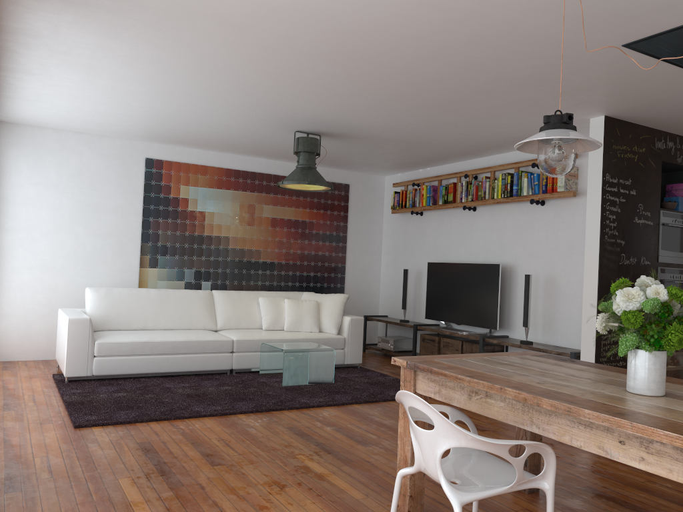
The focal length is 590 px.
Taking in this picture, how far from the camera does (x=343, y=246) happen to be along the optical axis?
8.23 m

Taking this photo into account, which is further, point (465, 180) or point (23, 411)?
point (465, 180)

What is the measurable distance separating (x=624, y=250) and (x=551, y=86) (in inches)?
65.9

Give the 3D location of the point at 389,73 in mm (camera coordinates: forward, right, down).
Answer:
(4070, 328, -1260)

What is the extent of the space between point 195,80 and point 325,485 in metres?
3.03

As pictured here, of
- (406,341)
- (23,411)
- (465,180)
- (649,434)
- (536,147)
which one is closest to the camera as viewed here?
(649,434)

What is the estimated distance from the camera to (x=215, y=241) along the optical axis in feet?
24.0

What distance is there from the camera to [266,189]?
765cm

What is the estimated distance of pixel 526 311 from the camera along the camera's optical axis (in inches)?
229

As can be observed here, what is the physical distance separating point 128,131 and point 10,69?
6.51 feet

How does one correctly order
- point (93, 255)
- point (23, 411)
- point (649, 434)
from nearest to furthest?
point (649, 434) < point (23, 411) < point (93, 255)

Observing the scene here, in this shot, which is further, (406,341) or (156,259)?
(406,341)

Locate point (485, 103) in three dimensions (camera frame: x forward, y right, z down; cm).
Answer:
(469, 115, -121)

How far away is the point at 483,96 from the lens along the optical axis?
450 centimetres

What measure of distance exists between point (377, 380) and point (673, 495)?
316 cm

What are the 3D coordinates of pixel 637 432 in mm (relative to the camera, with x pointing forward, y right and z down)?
(1748, 874, 521)

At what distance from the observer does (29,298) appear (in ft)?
20.7

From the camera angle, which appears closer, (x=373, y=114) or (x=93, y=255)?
(x=373, y=114)

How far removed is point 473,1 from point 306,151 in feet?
10.2

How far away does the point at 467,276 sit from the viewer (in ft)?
22.0

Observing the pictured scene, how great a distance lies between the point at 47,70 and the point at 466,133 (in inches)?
143

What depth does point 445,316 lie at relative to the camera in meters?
6.99

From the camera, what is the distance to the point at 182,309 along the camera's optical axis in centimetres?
628
